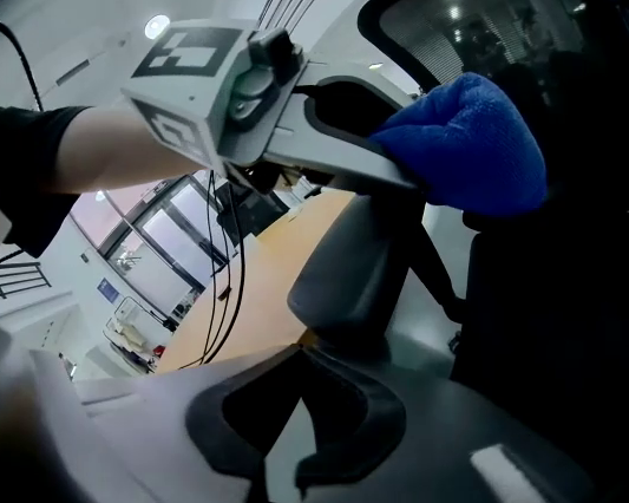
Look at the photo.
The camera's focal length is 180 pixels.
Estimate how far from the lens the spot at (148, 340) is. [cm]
Estimated at 256.3cm.
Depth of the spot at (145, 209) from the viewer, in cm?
I'd estimate 289.5cm.
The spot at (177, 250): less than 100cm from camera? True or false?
false
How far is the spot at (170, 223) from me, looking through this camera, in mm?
3206mm.
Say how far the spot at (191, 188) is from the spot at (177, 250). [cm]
Straight line: 145.3cm.
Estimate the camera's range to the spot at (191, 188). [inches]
The camera is 134.3in from the spot at (191, 188).
